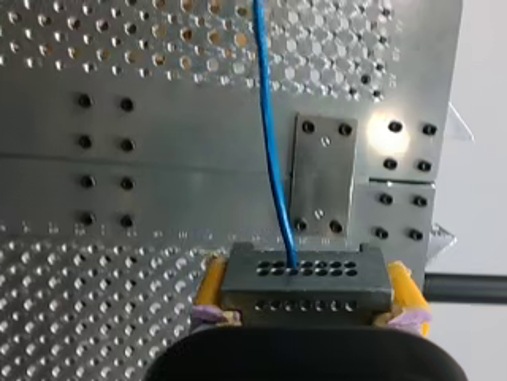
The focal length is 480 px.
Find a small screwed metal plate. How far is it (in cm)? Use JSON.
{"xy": [324, 178], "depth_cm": 39.4}
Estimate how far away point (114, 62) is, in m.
0.359
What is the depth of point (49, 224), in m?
0.381
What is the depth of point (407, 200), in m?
0.412
